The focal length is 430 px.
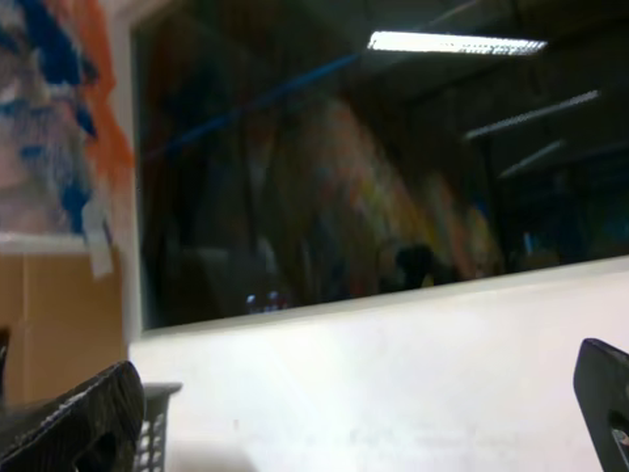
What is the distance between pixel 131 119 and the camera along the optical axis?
1.127m

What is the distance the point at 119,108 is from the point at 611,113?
1.074m

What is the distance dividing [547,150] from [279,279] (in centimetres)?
59.0

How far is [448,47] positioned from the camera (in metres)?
0.801

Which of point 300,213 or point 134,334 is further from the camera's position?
point 134,334

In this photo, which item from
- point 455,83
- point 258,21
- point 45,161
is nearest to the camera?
point 455,83

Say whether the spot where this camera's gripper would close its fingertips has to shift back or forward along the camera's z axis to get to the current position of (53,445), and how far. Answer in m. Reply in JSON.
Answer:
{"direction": "back", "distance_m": 0.027}

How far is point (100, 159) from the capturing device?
1048 mm

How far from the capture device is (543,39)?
2.313 feet

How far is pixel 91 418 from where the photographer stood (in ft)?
0.250

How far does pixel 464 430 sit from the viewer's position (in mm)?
623

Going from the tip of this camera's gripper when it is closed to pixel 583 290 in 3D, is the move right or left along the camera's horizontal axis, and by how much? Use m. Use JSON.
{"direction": "right", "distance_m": 0.361}

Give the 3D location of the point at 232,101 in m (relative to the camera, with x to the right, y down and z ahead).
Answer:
(-0.205, -0.342, 1.096)

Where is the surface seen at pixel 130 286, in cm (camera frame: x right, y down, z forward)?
(-47.4, 13.1, 113.8)

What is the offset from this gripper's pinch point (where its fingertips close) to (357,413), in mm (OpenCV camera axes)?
(68, 271, 632)

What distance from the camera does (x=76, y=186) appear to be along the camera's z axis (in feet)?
3.284

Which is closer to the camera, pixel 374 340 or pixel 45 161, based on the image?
pixel 374 340

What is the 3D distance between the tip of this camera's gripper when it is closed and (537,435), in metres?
0.611

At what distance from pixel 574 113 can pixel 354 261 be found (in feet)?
1.540

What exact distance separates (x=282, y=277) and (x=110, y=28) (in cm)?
78.2

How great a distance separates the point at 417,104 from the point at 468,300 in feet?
1.335

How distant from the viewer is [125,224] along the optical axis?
110.0cm

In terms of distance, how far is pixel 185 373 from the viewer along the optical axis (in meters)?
0.981

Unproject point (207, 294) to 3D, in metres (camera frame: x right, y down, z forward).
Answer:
(-0.260, 0.144, 1.071)

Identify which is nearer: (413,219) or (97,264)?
(413,219)

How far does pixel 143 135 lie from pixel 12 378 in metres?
0.679

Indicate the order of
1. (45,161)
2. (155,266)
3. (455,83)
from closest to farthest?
(455,83) < (45,161) < (155,266)
